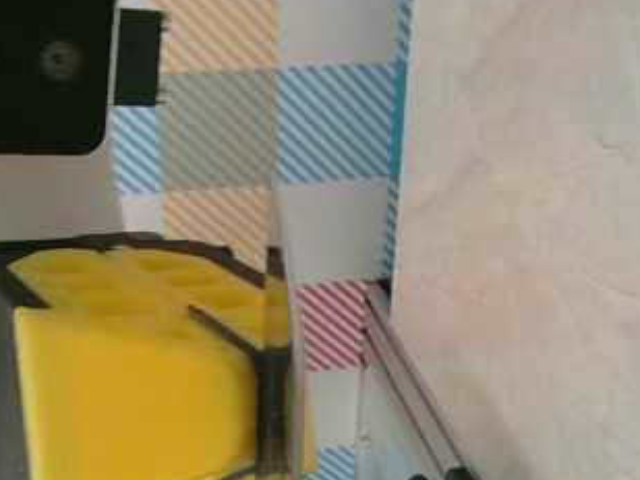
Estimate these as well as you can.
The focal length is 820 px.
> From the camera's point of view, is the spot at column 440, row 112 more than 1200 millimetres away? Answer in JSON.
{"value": false}
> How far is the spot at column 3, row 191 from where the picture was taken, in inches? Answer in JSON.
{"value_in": 6.7}
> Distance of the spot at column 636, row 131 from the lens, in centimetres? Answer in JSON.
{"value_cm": 30.3}
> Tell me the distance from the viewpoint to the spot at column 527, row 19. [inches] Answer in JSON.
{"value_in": 14.9}
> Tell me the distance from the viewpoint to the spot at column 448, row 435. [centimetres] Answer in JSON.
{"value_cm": 50.8}
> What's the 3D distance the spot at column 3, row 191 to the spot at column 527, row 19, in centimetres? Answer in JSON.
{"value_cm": 27.7}
